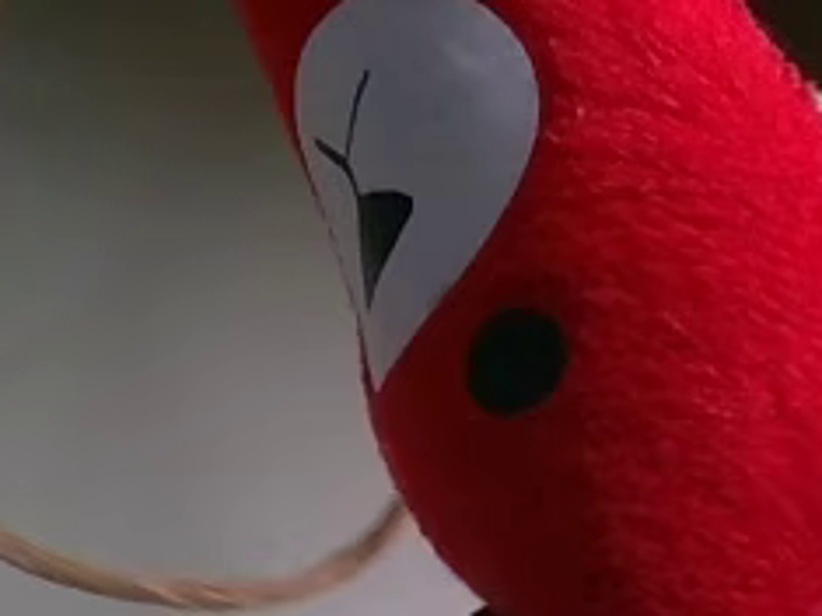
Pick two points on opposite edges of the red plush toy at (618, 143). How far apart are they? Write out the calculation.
Real size ≈ 3.2 cm
Edge pixels: (348, 282), (781, 60)
Size in the image = √((781 - 348)² + (282 - 60)²) = 487 px
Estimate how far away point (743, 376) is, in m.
0.074
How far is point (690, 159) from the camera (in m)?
0.081
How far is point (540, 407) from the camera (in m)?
0.075
